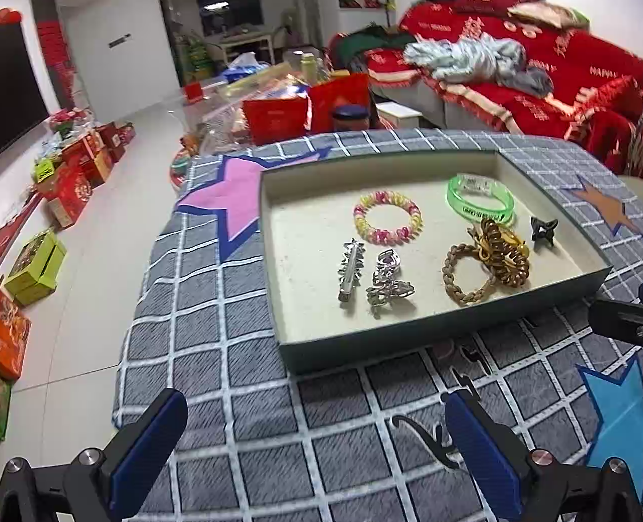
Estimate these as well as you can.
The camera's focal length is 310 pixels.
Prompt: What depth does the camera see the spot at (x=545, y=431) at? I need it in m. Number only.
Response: 0.135

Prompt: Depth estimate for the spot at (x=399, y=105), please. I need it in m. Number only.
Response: 1.713

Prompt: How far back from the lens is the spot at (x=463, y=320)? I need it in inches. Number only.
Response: 7.0

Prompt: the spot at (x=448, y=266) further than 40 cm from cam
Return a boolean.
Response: False

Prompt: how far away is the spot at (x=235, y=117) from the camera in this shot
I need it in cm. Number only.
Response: 73.1

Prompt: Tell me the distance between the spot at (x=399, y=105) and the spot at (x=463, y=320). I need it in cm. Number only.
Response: 187.6

